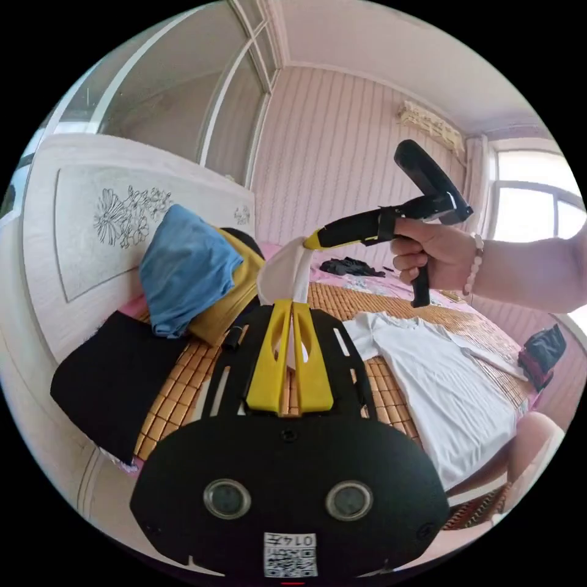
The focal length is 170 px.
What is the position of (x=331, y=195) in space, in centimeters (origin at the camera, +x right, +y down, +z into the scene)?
(42.3, -120.4, 177.1)

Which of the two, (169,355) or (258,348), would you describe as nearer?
(258,348)

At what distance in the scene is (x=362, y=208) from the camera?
5.939 feet

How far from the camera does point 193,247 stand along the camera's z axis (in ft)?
1.211

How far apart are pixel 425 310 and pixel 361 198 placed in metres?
1.542

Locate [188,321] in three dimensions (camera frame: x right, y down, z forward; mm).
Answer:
(-255, 53, 362)

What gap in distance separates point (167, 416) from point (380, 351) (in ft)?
1.803

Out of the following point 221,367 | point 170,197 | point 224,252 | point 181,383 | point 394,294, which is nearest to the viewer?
point 221,367

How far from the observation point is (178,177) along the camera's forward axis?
0.566 meters

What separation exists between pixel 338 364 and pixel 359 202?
221.5 cm

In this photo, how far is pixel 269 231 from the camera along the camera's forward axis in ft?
6.551

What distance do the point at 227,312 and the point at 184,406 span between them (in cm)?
22.5

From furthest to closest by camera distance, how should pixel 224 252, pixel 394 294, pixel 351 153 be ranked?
pixel 351 153 > pixel 394 294 > pixel 224 252

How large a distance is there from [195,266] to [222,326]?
16.0 centimetres

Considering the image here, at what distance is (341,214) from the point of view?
6.114 feet

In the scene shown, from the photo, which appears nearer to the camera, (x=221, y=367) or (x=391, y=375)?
(x=221, y=367)

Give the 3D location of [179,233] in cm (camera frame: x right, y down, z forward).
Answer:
(-30.4, -17.4, 37.3)

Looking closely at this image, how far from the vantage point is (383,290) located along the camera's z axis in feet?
3.713

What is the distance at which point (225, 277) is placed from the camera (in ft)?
1.233

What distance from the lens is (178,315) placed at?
336 mm

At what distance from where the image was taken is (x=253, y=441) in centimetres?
4.3

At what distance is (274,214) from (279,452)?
2.147 meters

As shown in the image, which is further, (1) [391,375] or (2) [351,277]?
(2) [351,277]
